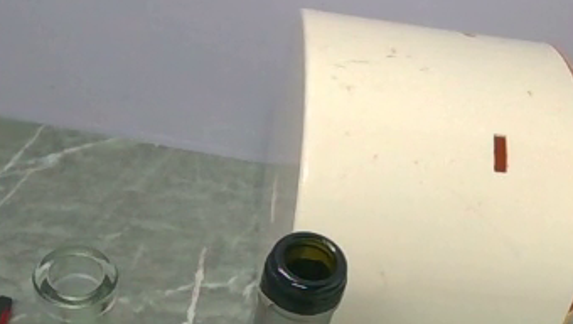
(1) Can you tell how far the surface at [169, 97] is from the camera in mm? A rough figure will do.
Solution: 683 millimetres
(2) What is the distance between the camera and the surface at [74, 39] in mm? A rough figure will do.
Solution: 654 millimetres
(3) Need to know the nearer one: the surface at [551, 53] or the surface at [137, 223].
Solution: The surface at [551, 53]
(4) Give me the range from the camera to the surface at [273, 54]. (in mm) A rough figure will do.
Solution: 648 millimetres
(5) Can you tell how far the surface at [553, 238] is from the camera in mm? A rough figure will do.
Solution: 387 millimetres
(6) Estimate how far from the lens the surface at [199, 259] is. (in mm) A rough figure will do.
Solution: 612 millimetres
